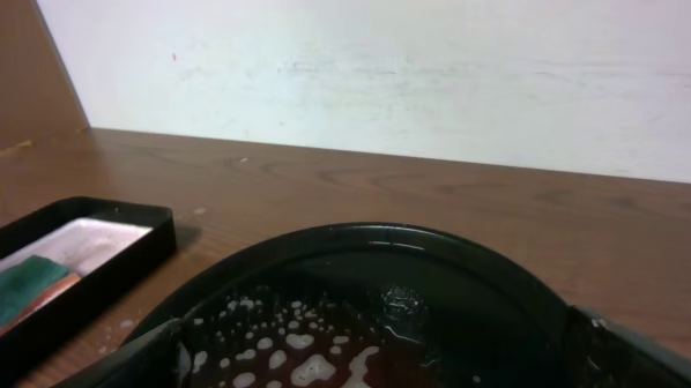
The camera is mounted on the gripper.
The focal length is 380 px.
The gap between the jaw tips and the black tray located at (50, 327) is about 34 cm.
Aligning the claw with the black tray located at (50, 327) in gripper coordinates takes 26 cm left and 15 cm down.
